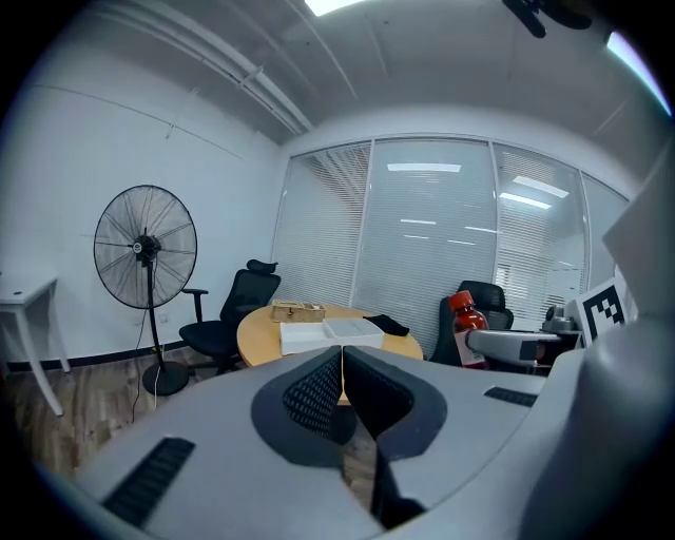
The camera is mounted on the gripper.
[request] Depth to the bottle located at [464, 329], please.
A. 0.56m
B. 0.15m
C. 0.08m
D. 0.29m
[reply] B. 0.15m
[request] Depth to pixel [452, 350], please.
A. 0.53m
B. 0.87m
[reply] B. 0.87m
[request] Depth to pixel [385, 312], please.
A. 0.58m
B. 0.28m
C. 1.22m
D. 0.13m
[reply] C. 1.22m
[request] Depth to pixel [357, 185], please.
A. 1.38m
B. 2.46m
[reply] A. 1.38m
